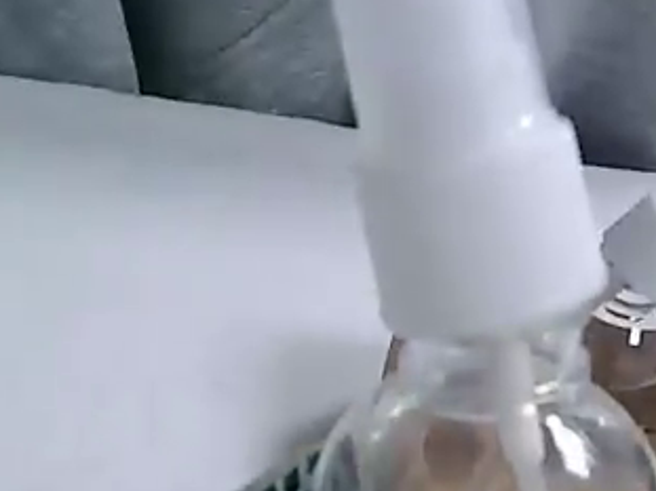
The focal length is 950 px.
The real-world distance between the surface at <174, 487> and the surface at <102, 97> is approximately 208 millimetres.
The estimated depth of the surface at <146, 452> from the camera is 287 millimetres.
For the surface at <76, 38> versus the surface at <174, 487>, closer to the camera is the surface at <174, 487>.
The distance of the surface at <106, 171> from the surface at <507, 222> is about 320 millimetres.
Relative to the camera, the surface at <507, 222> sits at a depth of 88 millimetres.
